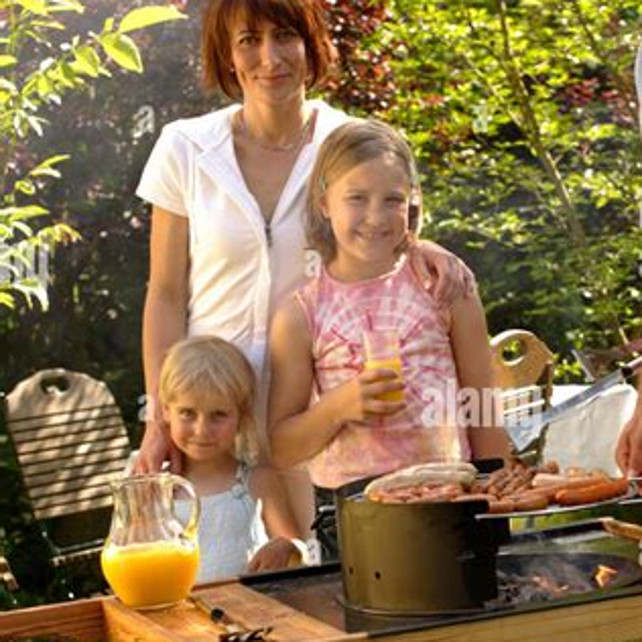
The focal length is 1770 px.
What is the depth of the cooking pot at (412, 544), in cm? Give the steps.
Endpoints: (337, 539), (509, 539)
Physical span ≈ 26.6 cm
Span in pixels = 509 - 337 = 172 px
Distance = focal length × physical span / span in pixels = 1770 × 26.6 / 172 = 273.7 cm
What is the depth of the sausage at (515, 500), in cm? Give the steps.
Endpoints: (489, 503), (549, 499)
Physical span ≈ 9.3 cm
Span in pixels = √((549 - 489)² + (503 - 499)²) = 60 px
Distance = focal length × physical span / span in pixels = 1770 × 9.3 / 60 = 274.4 cm
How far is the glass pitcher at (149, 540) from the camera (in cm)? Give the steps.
Endpoints: (149, 474), (149, 609)
Physical span ≈ 22.6 cm
Span in pixels = 609 - 474 = 135 px
Distance = focal length × physical span / span in pixels = 1770 × 22.6 / 135 = 296.3 cm
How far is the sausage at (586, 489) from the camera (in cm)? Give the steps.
Endpoints: (554, 497), (627, 484)
Physical span ≈ 11.3 cm
Span in pixels = √((627 - 554)² + (497 - 484)²) = 74 px
Distance = focal length × physical span / span in pixels = 1770 × 11.3 / 74 = 270.3 cm
